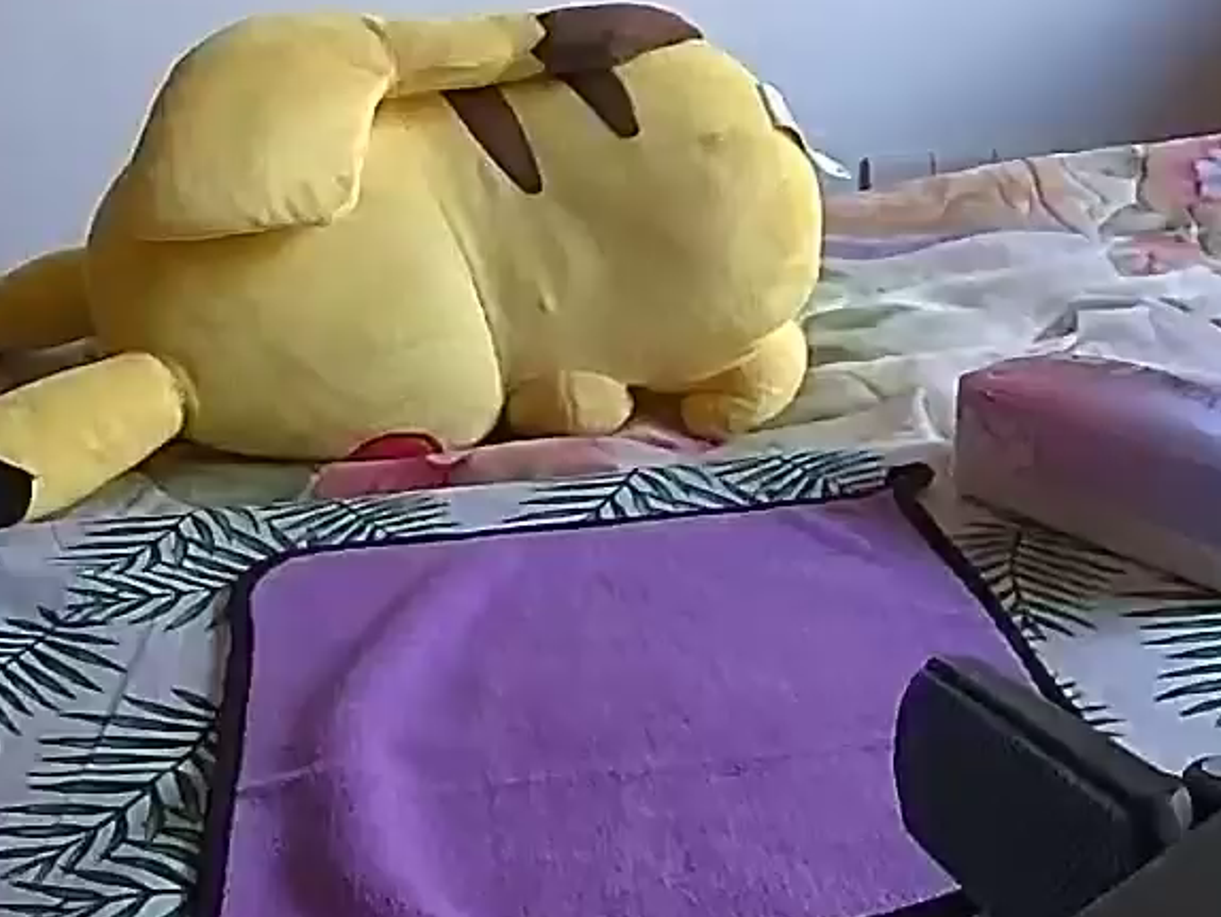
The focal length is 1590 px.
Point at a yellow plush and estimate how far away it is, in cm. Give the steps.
Pixel: (492, 237)
Opposite edges: (83, 238), (821, 231)
Size in pixels = √((821 - 83)² + (238 - 231)²) = 738 px
Actual size ≈ 37.4 cm
Depth = focal length · actual size / size in pixels = 1590 · 37.4 / 738 = 80.6 cm
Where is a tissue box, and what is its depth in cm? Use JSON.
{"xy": [1151, 471], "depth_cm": 55.5}
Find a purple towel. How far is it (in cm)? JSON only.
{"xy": [598, 747], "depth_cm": 48.8}
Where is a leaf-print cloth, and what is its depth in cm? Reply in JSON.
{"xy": [45, 726], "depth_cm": 52.8}
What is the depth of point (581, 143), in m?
0.787
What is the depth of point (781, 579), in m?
0.581
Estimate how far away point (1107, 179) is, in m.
1.057
